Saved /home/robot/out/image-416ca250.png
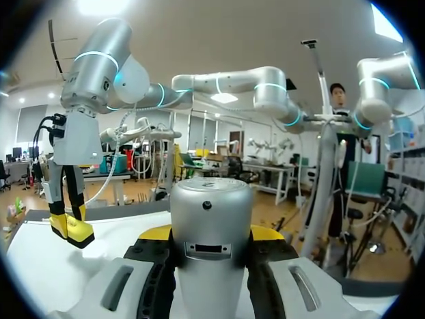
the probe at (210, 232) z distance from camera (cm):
6.8
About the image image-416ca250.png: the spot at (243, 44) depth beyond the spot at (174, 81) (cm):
107.6
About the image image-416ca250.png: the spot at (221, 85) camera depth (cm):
52.1
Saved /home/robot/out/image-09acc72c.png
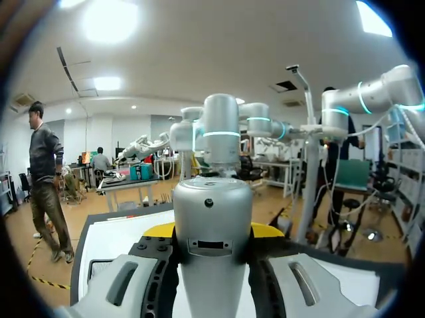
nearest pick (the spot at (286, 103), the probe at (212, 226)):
probe at (212, 226)
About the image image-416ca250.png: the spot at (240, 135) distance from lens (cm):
507.9
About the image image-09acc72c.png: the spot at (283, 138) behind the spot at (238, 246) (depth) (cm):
78.9
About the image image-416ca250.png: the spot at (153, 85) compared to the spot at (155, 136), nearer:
spot at (153, 85)
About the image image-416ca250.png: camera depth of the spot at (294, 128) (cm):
66.2
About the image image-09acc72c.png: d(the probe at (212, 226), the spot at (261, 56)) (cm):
260.5
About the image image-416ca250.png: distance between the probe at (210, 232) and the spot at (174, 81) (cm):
66.9
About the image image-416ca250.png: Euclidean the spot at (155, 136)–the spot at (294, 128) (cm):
154.8
